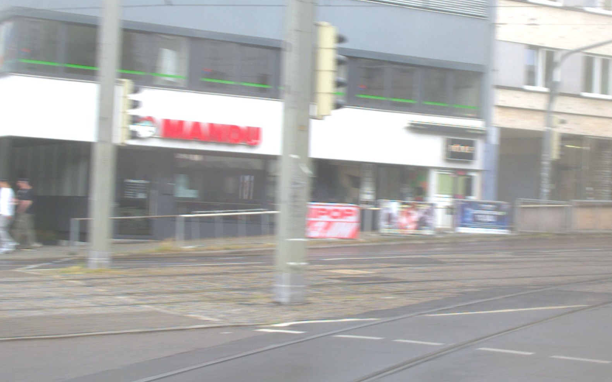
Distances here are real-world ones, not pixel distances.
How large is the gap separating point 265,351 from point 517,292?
6.75 m

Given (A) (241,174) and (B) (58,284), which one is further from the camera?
(A) (241,174)

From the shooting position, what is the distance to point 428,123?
39.3m

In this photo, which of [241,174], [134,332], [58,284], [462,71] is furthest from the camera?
[462,71]

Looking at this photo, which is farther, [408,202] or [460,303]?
[408,202]

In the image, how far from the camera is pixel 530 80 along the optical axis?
41.4 m

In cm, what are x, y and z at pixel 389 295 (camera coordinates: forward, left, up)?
(1729, -109, -135)

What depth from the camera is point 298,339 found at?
12.6 m

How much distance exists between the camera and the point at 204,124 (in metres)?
35.5

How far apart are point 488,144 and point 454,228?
5365 mm

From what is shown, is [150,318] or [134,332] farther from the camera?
[150,318]

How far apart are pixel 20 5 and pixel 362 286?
17517 mm

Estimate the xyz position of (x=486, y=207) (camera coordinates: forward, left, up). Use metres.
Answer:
(36.83, -5.02, -0.46)

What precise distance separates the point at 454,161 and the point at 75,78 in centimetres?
1219

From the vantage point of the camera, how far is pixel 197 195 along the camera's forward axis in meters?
37.2

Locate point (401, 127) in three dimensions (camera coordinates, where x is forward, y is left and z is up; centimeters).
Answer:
(3898, -281, 185)

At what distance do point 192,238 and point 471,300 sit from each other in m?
16.9

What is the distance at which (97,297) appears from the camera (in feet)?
56.8

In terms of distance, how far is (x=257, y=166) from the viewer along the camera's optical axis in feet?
126

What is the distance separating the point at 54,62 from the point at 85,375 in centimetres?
2404

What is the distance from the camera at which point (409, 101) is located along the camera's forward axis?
3905 cm

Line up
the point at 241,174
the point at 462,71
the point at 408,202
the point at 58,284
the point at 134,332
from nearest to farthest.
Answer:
the point at 134,332, the point at 58,284, the point at 408,202, the point at 241,174, the point at 462,71

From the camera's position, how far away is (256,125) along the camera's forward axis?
3636 centimetres
